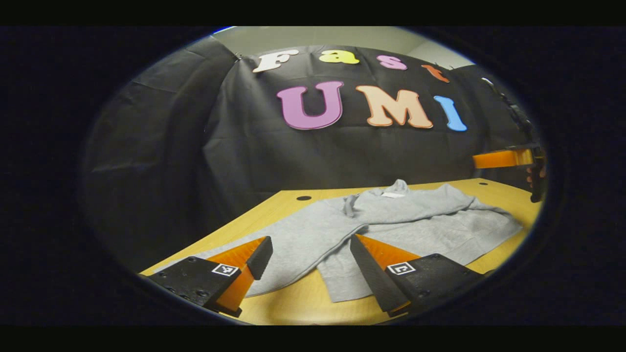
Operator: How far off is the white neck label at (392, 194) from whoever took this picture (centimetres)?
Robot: 44.8
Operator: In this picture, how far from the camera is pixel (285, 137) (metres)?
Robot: 0.626
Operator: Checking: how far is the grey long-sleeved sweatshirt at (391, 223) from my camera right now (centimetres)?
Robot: 26.5
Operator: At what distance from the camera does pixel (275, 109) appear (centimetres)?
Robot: 60.4
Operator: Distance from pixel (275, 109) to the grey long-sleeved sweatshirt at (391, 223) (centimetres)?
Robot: 63.9
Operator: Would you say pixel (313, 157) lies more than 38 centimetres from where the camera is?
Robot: Yes.
